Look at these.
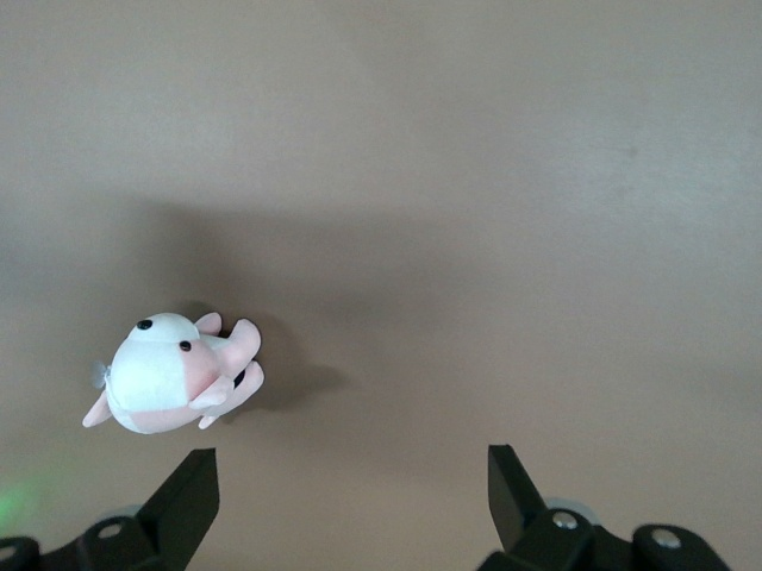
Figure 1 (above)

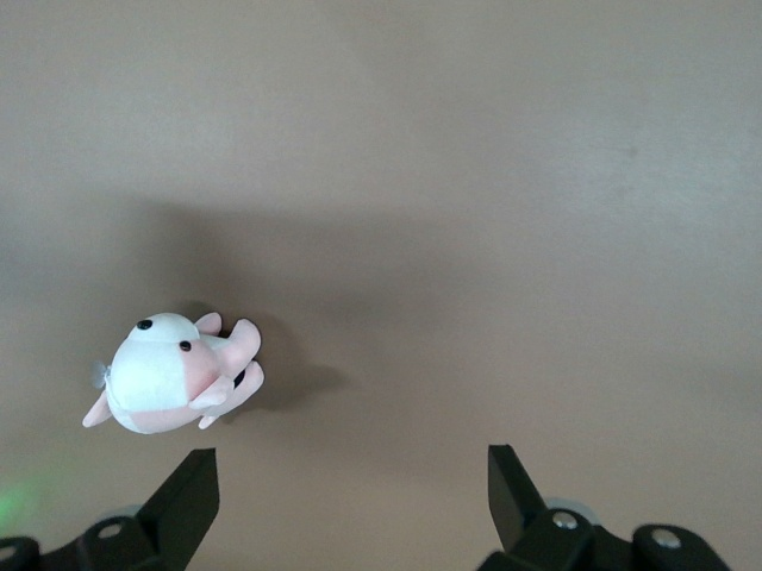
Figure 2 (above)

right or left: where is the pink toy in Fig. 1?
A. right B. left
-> B. left
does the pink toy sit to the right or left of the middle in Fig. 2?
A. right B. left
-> B. left
